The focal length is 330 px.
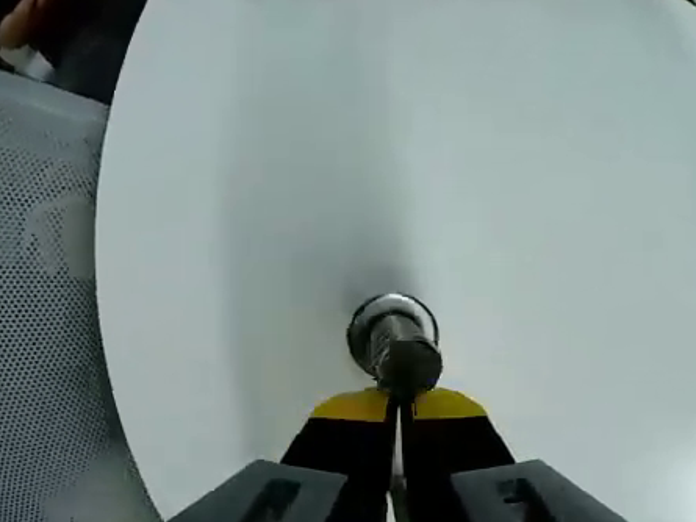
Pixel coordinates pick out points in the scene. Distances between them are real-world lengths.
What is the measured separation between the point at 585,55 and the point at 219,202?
0.848 feet

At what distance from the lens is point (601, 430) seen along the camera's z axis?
5.55 inches

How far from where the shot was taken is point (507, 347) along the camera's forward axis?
14.8 centimetres

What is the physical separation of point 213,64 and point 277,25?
0.154 feet

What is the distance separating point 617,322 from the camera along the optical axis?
0.14 metres

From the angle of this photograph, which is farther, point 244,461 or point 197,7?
point 197,7

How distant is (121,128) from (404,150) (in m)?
0.18

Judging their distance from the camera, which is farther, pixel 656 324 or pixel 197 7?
pixel 197 7

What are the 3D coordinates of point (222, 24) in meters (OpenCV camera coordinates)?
(-0.090, -0.156, 0.170)

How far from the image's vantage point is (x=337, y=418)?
0.266ft

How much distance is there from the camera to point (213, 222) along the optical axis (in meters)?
0.16

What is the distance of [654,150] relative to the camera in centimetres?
14.8

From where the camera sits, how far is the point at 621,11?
0.15 metres

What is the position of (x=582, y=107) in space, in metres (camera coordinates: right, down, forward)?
(0.145, -0.096, 0.153)

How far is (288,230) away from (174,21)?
19.4 centimetres

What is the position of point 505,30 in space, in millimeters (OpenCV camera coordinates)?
(99, -150, 158)

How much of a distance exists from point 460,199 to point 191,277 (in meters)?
0.14

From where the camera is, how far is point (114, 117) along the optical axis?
0.17 m

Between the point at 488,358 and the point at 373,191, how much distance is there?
10.0 cm

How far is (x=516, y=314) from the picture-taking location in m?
0.15
